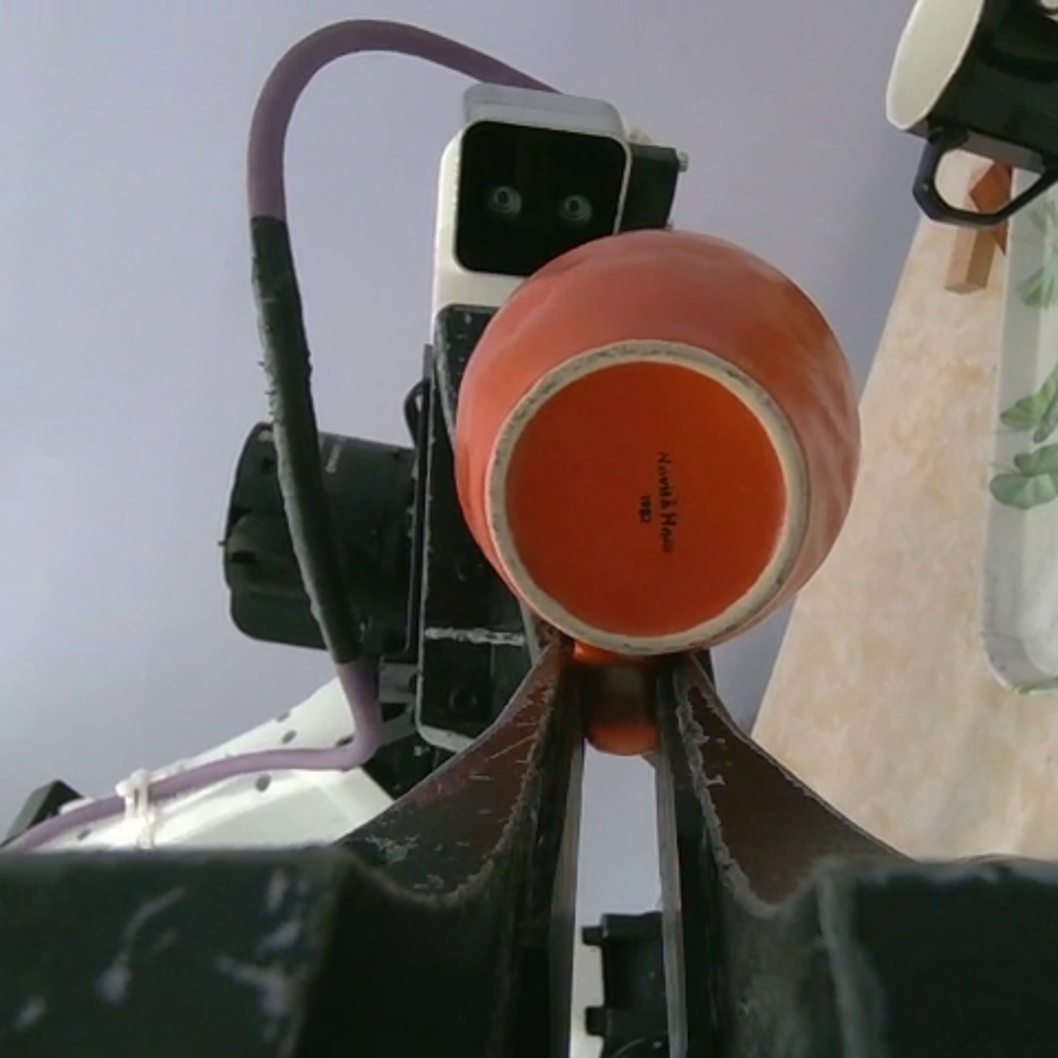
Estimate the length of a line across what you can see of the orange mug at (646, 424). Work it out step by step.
Actual span: about 5.6 cm
Opposite edges: (538, 271), (775, 608)
Span in pixels = sqrt((775 - 538)^2 + (608 - 271)^2) = 412 px
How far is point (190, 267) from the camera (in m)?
0.641
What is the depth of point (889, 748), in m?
0.557
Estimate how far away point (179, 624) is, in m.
0.697
